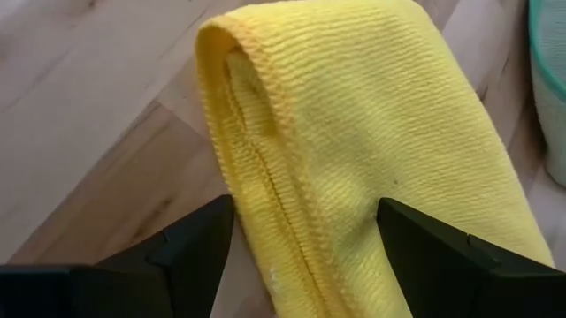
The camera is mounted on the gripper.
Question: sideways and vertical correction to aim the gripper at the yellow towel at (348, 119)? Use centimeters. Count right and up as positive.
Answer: (+1.2, +3.5)

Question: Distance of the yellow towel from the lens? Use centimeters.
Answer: 9.9

